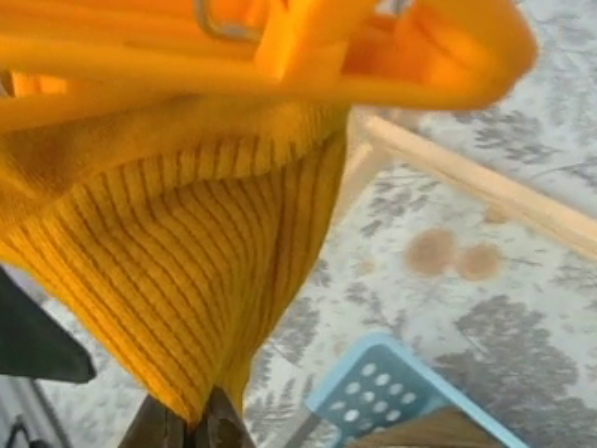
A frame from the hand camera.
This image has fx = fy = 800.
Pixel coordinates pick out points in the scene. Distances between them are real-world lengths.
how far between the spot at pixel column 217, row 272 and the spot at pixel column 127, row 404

roughly 23.9 in

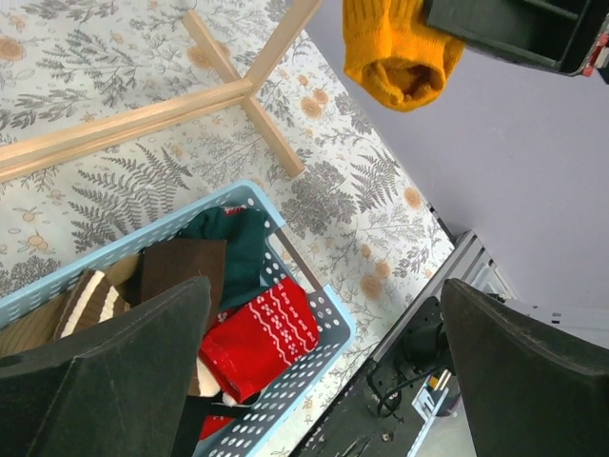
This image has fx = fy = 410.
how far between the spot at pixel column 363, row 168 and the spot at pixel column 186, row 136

roughly 11.7 in

